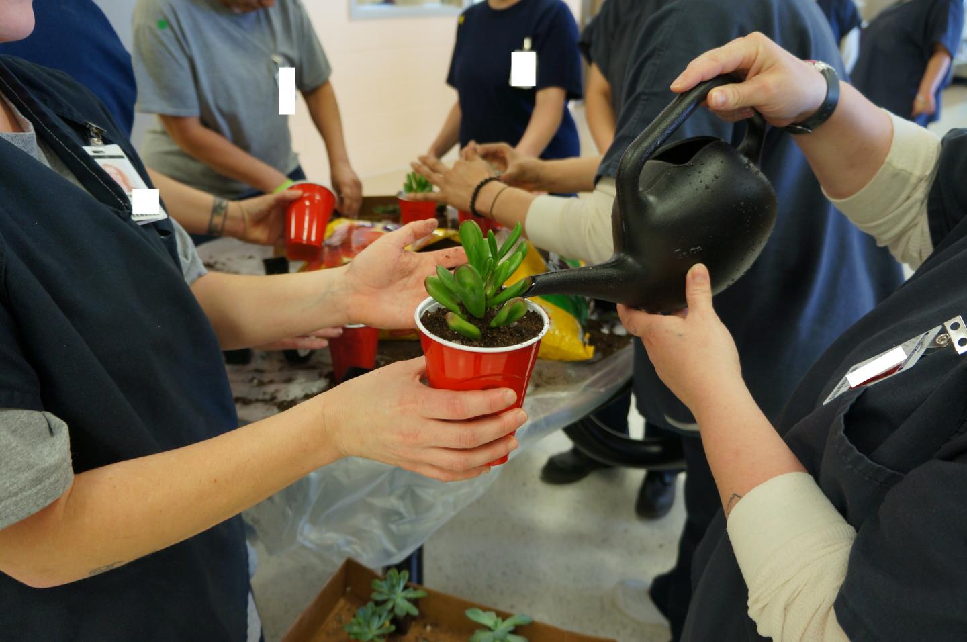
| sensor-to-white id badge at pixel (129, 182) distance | 0.665 m |
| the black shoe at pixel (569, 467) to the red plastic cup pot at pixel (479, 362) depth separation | 1.052 m |
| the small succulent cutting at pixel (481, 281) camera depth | 0.533 m |
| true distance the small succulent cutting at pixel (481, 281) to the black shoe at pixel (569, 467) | 1.107 m |
